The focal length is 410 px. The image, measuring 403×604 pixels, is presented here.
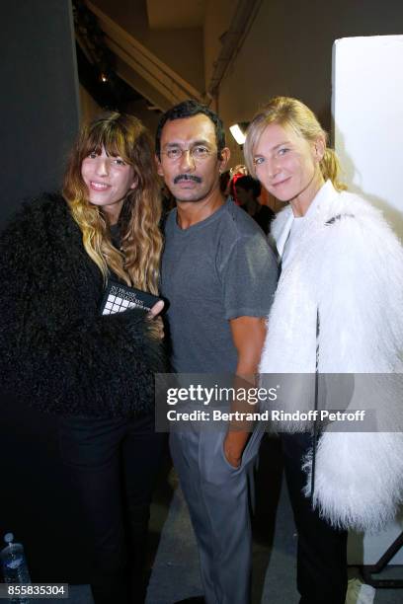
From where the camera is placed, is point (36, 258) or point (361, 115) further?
point (361, 115)

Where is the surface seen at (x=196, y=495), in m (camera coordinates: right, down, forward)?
(-0.02, 0.68, 1.46)

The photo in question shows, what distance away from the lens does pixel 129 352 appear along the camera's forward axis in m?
1.23

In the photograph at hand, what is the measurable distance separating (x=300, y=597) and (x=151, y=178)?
168 cm

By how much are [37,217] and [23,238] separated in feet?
0.25

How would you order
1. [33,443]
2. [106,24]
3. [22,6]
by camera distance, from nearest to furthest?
[22,6]
[33,443]
[106,24]

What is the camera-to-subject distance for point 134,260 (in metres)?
1.39

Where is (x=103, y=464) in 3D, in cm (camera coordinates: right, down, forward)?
(-31, 52, 132)

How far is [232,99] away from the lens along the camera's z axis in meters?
6.28

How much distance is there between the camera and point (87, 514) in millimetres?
1358

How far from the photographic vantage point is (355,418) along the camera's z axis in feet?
3.88

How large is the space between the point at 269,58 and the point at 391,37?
9.07ft

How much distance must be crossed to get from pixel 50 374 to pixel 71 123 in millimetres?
876

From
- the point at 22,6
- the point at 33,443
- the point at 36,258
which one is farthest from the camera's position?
the point at 33,443

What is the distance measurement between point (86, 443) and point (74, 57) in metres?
1.29

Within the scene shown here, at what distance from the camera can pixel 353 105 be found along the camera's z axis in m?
1.49

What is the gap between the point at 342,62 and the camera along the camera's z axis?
145 cm

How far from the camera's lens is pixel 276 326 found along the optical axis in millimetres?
1205

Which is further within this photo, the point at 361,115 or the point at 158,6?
the point at 158,6

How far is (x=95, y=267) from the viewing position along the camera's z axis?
4.14 feet

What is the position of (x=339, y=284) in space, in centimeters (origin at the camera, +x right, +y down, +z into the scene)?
(36, -5, 109)

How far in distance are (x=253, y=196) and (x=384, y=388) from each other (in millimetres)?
2819

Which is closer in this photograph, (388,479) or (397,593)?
(388,479)
